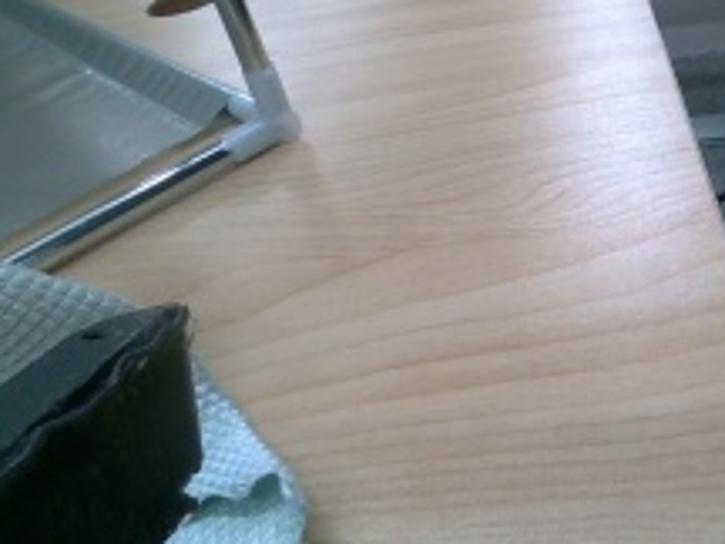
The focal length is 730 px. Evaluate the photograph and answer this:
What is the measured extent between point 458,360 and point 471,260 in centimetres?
3.6

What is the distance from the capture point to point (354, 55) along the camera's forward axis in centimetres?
32.6

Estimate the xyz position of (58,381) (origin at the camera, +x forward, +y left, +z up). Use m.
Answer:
(0.078, 0.029, -0.011)

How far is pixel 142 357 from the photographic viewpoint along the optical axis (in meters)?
0.085

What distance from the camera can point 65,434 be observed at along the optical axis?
0.071m

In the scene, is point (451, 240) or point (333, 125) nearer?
point (451, 240)

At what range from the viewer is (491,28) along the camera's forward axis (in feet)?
1.021

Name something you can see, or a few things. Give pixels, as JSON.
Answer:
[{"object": "cloth", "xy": [1, 327]}]

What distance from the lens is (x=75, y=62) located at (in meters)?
0.410

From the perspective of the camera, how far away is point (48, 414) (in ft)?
0.234

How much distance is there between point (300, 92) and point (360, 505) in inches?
7.95

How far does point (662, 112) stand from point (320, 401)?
145 mm

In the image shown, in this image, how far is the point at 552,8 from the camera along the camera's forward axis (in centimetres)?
31.2

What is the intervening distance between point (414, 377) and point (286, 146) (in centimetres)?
13.3

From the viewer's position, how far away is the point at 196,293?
0.221m

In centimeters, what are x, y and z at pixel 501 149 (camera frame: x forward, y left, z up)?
(23.7, -4.6, 4.0)

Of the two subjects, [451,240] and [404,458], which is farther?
[451,240]

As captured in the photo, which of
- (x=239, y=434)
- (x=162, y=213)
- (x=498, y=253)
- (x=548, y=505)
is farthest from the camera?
(x=162, y=213)
